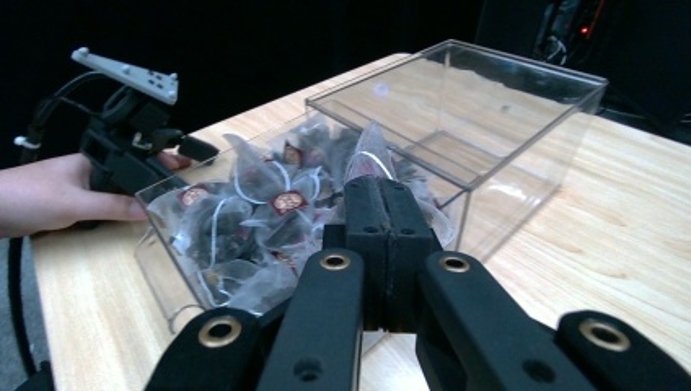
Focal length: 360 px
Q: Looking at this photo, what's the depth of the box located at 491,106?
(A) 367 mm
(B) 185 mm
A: A
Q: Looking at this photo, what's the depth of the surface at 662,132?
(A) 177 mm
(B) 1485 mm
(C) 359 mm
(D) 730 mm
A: B
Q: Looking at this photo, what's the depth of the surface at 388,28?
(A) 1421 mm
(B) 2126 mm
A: A
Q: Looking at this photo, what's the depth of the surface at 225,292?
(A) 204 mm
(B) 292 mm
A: A
